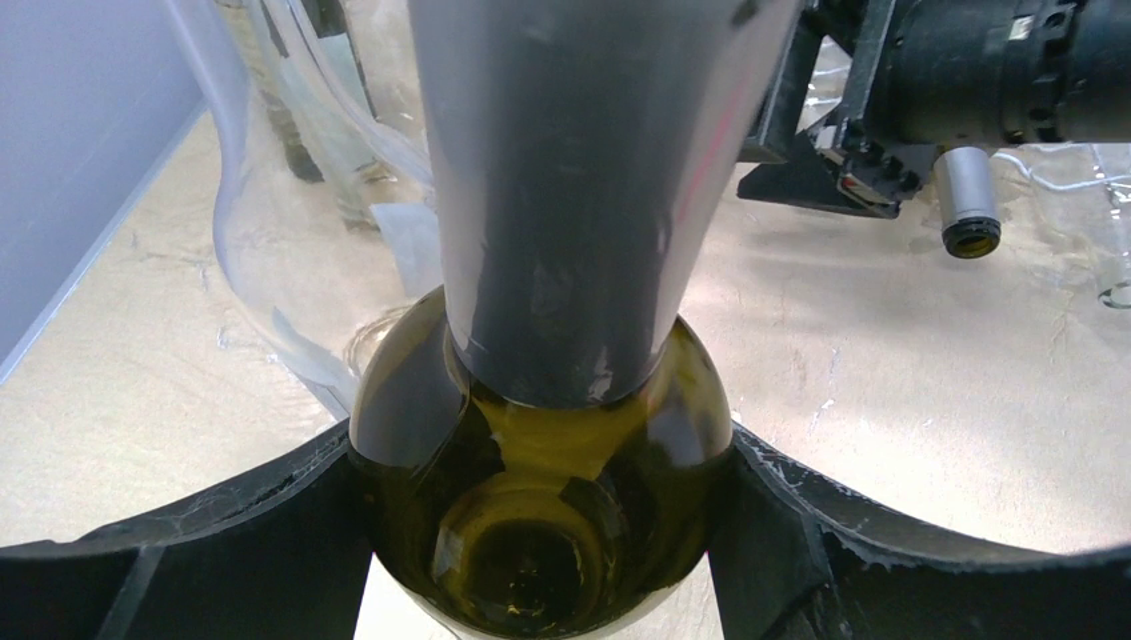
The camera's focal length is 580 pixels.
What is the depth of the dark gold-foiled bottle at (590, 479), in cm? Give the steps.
Real span ≈ 6.4 cm
Endpoints: (350, 449), (722, 496)
Span in pixels = √((722 − 350)² + (496 − 449)²) = 375 px
Distance from the camera = focal length × real span ÷ span in pixels = 580 × 6.4 ÷ 375 = 9.9 cm
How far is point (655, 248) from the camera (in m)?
0.074
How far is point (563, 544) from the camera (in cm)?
9.5
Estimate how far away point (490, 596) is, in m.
0.097
